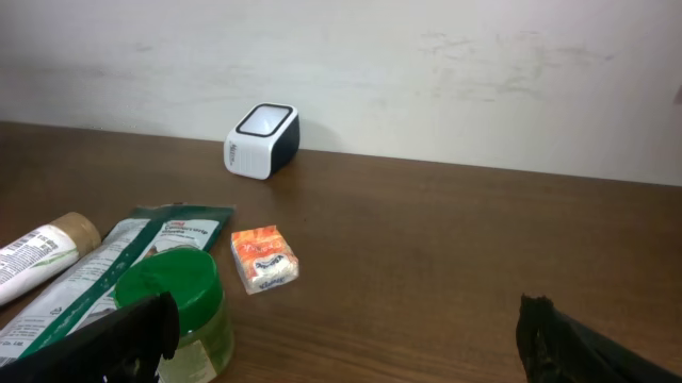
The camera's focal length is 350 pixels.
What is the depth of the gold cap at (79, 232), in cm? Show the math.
Actual size ≈ 4.8 cm
Edges: (64, 215), (93, 248)
Size in pixels = sqrt((93 - 64)^2 + (248 - 215)^2) = 44 px
Distance = focal length * actual size / size in pixels = 350 * 4.8 / 44 = 38.2 cm
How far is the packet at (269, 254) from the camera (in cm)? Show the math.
Actual size ≈ 5.4 cm
Edges: (237, 265), (290, 247)
Size in pixels = sqrt((290 - 237)^2 + (265 - 247)^2) = 56 px
Distance = focal length * actual size / size in pixels = 350 * 5.4 / 56 = 33.8 cm
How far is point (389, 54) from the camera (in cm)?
55.0
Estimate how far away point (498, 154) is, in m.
0.583
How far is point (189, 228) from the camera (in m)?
0.402
